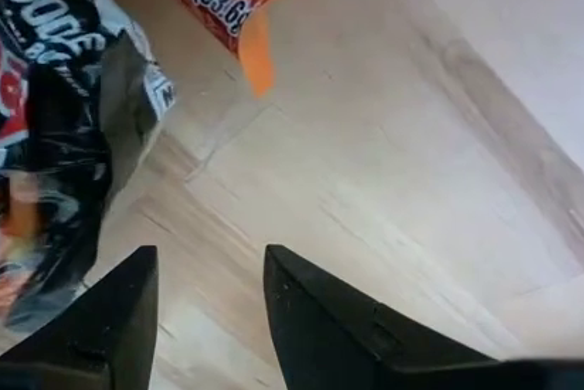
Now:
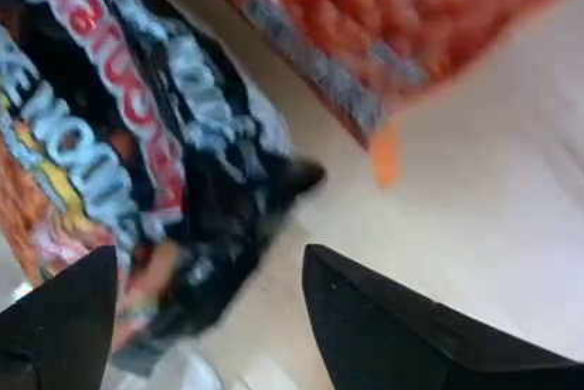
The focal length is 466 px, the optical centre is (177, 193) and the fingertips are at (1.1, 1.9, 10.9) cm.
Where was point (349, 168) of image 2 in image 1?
[232, 90]
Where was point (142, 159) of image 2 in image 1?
out of view
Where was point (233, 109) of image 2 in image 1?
[81, 26]
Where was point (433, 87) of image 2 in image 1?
out of view
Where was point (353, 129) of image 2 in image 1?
[221, 33]
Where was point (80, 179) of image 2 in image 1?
out of view
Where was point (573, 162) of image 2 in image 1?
[432, 53]
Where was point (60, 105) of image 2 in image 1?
out of view
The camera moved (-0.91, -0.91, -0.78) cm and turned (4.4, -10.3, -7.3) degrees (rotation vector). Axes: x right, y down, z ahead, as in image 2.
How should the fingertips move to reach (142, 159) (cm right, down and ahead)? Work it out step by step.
In image 1: out of view, so can't triangulate
Estimated depth ≈ 12.2 cm
Right of the camera = (x − centre x) × depth / focal length = (142 − 177) × 12.2 / 466 = -0.9 cm
Down from the camera = (y − centre y) × depth / focal length = (159 − 193) × 12.2 / 466 = -0.9 cm
Offset = (right, down, depth) − fingertips = (-0.9, -0.9, 12.2) − (1.1, 1.9, 10.9) = (-2.0, -2.8, 1.3) cm
Between the fingers? no
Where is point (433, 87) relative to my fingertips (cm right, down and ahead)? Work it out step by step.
In image 1: out of view, so can't triangulate
Estimated depth ≈ 9.0 cm
Right of the camera = (x − centre x) × depth / focal length = (433 − 177) × 9.0 / 466 = 4.9 cm
Down from the camera = (y − centre y) × depth / focal length = (87 − 193) × 9.0 / 466 = -2.0 cm
Offset = (right, down, depth) − fingertips = (4.9, -2.0, 9.0) − (1.1, 1.9, 10.9) = (3.8, -3.9, -1.9) cm
Between the fingers? no
